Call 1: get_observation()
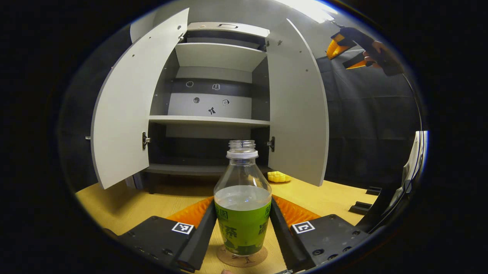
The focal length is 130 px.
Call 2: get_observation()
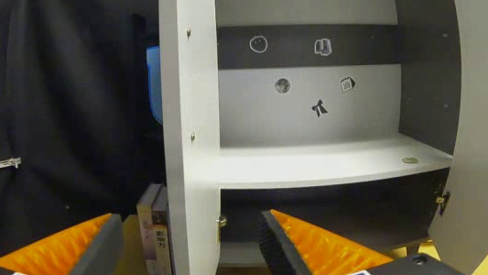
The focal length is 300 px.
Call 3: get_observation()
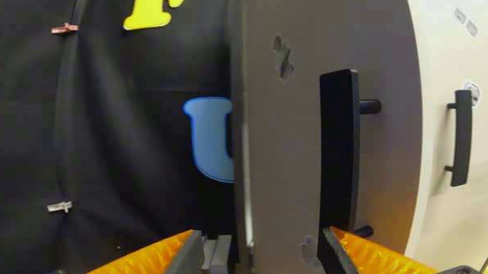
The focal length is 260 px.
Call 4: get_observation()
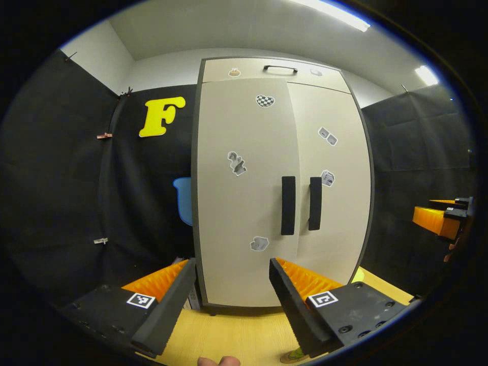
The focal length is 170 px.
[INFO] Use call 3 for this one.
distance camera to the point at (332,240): 13.1 cm
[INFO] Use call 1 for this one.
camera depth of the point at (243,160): 11.5 cm
